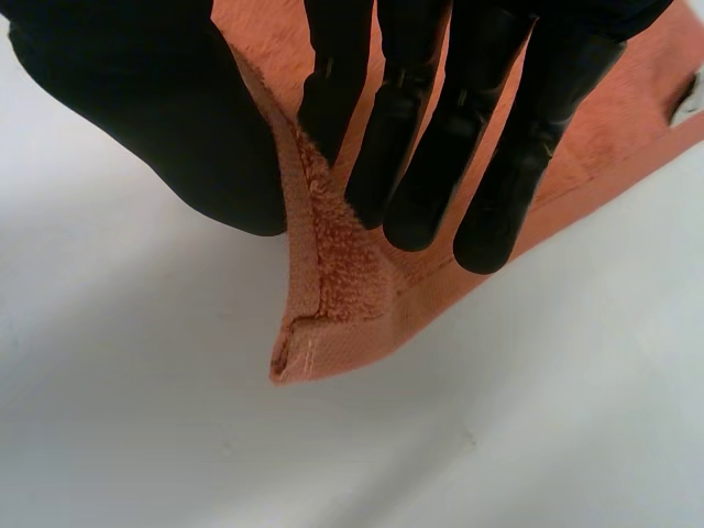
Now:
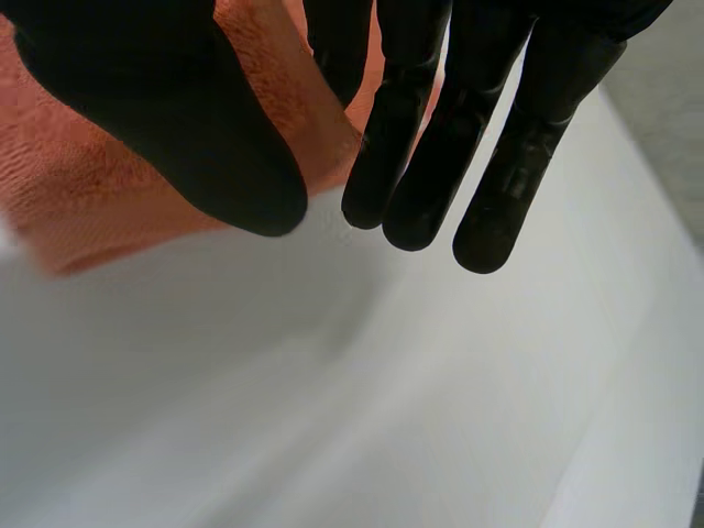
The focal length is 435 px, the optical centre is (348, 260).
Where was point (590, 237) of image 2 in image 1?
out of view
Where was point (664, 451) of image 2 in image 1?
out of view
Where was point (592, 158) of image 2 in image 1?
out of view
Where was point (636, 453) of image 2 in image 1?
out of view
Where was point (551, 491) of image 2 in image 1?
out of view
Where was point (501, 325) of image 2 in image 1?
out of view
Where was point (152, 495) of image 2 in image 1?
[468, 361]
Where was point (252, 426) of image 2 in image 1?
[538, 320]
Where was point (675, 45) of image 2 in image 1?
out of view
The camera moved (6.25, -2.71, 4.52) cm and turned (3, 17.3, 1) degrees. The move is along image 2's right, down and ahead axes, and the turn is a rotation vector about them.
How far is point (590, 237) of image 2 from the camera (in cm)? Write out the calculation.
Same point in image 1: out of view, so can't triangulate
Depth by eye ≈ 37.5 cm
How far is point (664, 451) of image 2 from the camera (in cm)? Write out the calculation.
Same point in image 1: out of view, so can't triangulate
Depth by eye ≈ 33.4 cm
